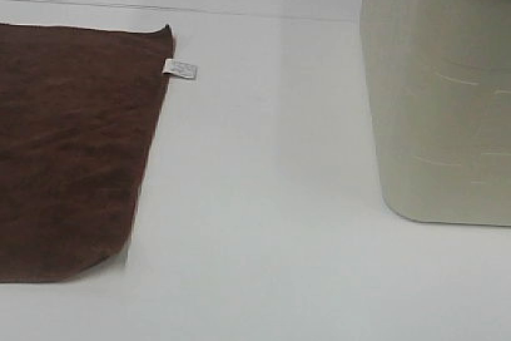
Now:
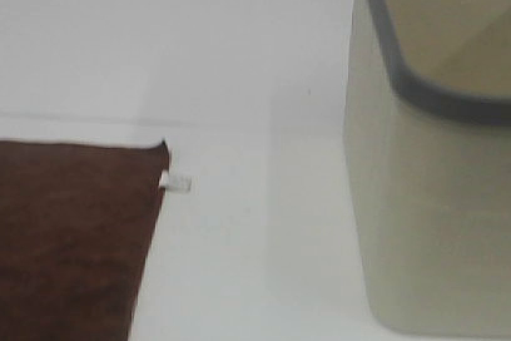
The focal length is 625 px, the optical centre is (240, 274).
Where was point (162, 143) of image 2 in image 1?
[166, 28]
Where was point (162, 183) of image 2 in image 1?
[166, 70]
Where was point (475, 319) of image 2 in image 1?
[491, 208]
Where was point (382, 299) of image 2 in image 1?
[396, 187]
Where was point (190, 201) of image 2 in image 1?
[196, 88]
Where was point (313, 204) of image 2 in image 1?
[325, 95]
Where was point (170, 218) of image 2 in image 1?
[175, 106]
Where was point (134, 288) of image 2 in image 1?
[138, 176]
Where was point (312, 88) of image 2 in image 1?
out of view
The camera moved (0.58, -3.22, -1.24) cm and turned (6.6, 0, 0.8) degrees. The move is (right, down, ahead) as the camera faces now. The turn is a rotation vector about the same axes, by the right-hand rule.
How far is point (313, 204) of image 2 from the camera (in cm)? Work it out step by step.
Match in image 1: (325, 95)
Lens distortion: small
Corrected for the turn = (325, 95) rotated by (-6.6, 0, -0.8) degrees = (321, 170)
Shift in y = 170 - 204 = -34 px
Pixels from centre = 170 - 274 = -104 px
Depth = (focal length * move down - pixels from centre * move ahead) / shift = (625 * (-3.22) - (-104) * (-1.24)) / (-34) = (-2012.5 - 128.96) / (-34) = -2141.46 / (-34) = 63.0 cm
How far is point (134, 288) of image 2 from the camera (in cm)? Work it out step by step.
Match in image 1: (138, 176)
Lens distortion: small
Corrected for the turn = (138, 176) rotated by (-6.6, 0, -0.8) degrees = (138, 250)
Shift in y = 250 - 288 = -38 px
Pixels from centre = 250 - 274 = -24 px
Depth = (focal length * move down - pixels from centre * move ahead) / shift = (625 * (-3.22) - (-24) * (-1.24)) / (-38) = (-2012.5 - 29.76) / (-38) = -2042.26 / (-38) = 53.7 cm
